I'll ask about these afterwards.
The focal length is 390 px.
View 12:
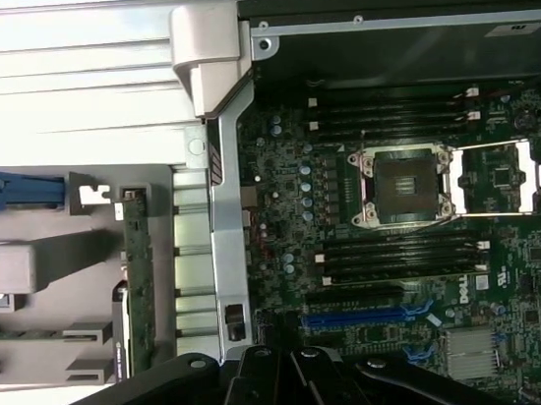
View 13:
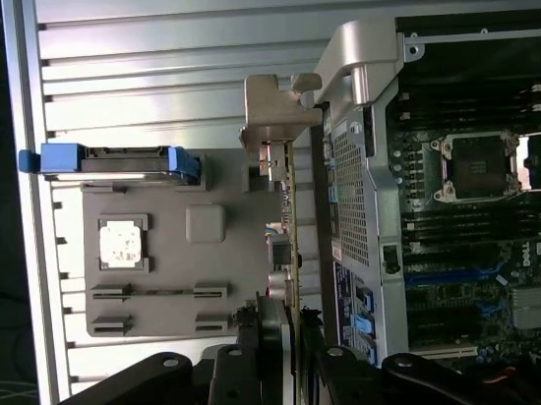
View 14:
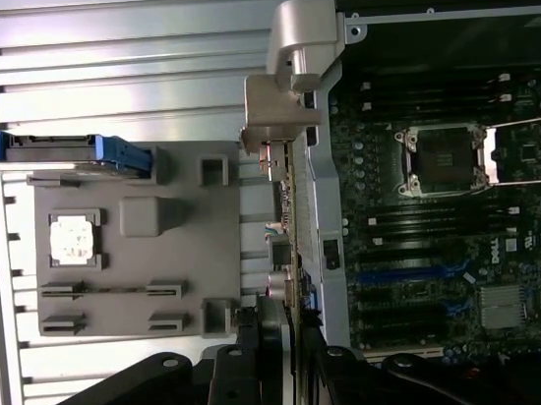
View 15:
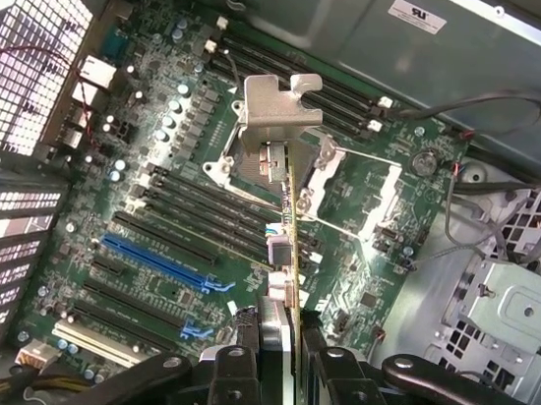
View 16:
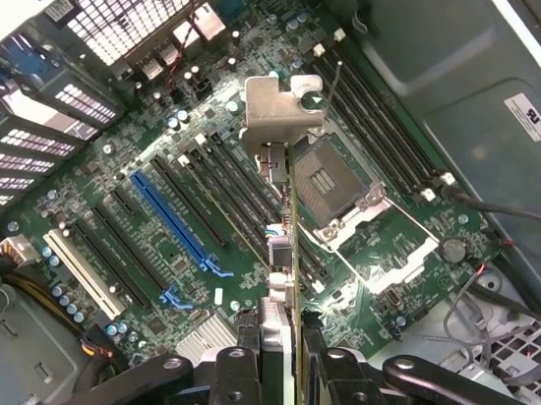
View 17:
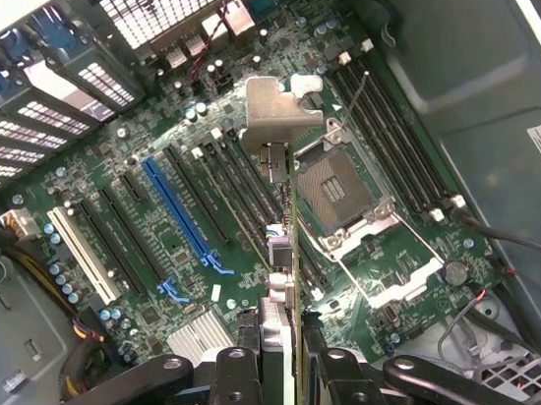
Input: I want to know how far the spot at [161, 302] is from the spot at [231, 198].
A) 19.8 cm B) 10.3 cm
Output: B)
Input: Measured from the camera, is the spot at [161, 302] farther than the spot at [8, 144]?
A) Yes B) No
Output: A)
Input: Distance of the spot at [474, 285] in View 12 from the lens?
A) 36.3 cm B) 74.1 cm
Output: A)
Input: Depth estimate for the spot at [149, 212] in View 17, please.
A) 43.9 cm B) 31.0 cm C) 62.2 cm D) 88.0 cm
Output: B)
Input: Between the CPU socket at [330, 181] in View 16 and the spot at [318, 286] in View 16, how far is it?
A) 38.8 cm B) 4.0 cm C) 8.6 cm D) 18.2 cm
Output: C)
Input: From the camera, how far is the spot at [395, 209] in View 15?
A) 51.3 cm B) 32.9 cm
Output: B)
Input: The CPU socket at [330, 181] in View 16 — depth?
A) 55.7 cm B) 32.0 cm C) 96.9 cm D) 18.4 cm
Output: B)
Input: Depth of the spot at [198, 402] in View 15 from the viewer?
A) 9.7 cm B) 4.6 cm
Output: A)
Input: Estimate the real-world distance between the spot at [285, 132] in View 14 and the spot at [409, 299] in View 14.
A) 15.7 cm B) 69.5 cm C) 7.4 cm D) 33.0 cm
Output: D)
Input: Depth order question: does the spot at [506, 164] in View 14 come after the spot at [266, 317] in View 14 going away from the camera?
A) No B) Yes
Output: B)
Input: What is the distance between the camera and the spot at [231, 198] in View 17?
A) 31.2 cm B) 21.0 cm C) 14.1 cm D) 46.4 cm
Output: A)
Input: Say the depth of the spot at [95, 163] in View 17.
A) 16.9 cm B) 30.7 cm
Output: B)
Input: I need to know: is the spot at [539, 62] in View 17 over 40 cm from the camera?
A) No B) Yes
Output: A)
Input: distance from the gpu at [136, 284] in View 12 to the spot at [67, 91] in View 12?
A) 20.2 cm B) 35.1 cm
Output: A)
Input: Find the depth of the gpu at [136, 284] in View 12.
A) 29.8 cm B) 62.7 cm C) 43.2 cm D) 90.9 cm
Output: A)
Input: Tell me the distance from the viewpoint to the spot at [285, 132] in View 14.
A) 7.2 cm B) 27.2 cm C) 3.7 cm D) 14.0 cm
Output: D)
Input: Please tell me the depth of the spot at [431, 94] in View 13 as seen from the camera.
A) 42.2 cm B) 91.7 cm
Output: A)
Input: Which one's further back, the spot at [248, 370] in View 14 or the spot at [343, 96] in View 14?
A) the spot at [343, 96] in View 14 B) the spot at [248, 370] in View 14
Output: A)
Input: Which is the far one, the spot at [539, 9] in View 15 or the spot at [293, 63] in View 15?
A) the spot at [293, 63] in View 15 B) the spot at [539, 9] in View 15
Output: A)
